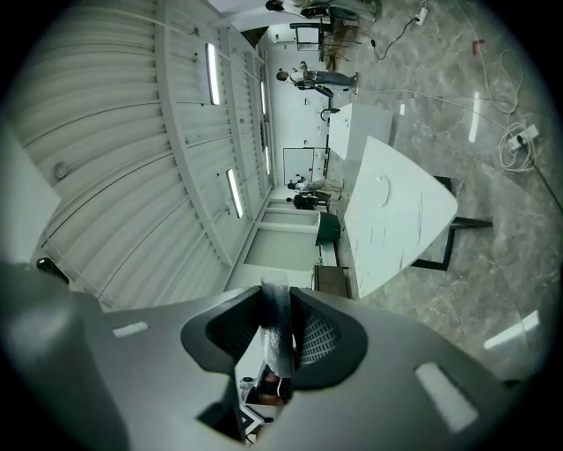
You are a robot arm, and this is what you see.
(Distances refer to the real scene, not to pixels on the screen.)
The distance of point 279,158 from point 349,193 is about 3.7 metres.
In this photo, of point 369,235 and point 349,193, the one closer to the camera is point 369,235.
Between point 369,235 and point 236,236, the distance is 3.7 metres.
